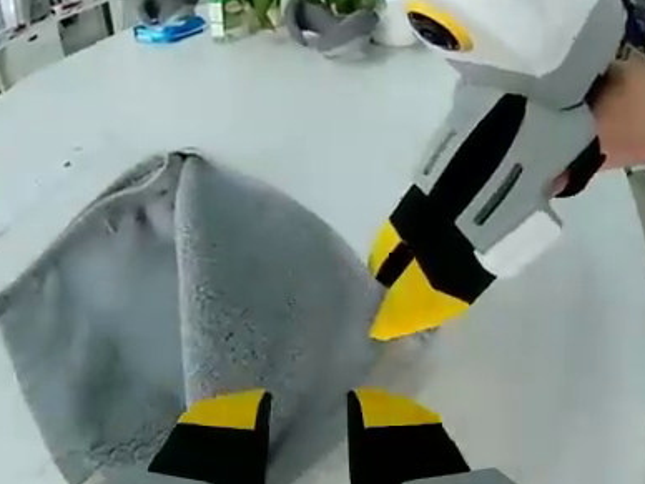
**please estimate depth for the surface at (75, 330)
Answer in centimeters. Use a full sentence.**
From where the picture was taken, the surface at (75, 330) is about 15.9 cm away.

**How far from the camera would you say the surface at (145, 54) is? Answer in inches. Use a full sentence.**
The range from the camera to the surface at (145, 54) is 22.1 in.

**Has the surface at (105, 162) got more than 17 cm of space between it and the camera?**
Yep.

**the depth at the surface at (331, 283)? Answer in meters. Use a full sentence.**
The distance from the camera to the surface at (331, 283) is 0.169 m.

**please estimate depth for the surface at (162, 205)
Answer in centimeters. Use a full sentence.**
The estimated depth of the surface at (162, 205) from the camera is 19.9 cm.

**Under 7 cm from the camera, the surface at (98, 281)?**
Nope.

